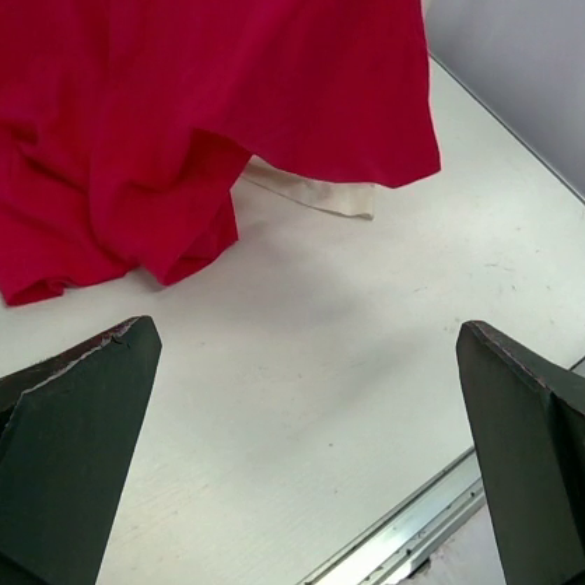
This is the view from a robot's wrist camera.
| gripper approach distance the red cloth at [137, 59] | 32.1 cm |
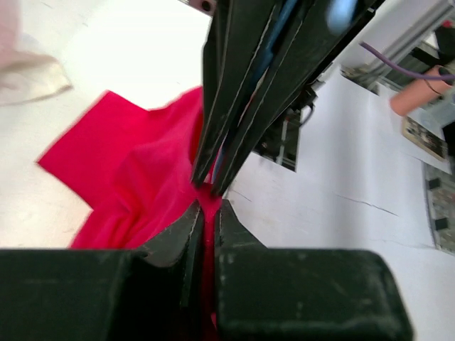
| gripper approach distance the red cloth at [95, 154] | 19.8 cm |
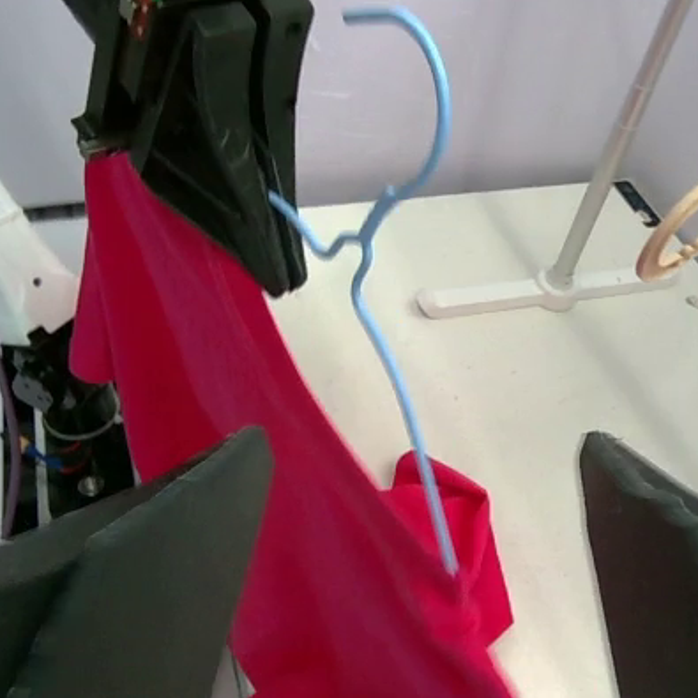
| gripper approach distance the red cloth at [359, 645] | 2.3 cm |
